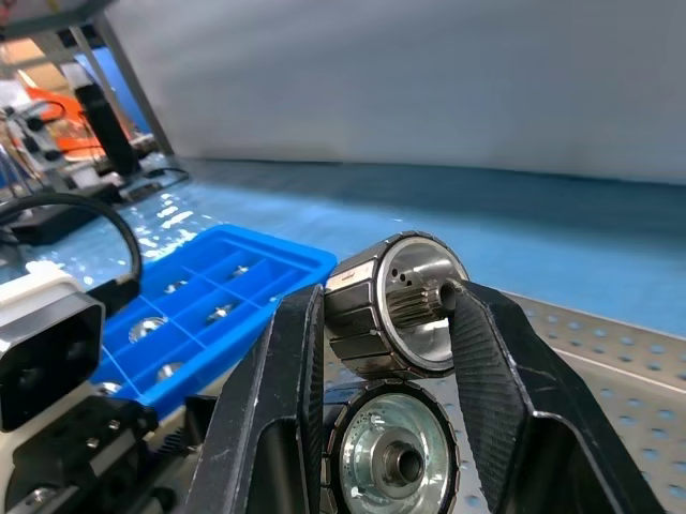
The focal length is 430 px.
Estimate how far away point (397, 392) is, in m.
0.100
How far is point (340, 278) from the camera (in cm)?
10.9
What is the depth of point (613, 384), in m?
0.254
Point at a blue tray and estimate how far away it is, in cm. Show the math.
Location: (282, 267)
Edges: (117, 383), (273, 238)
Apparent size = √((273 - 117)² + (383 - 238)²) = 213 px
Physical size ≈ 19.1 cm
Depth = focal length · physical size / apparent size = 430 · 19.1 / 213 = 38.6 cm
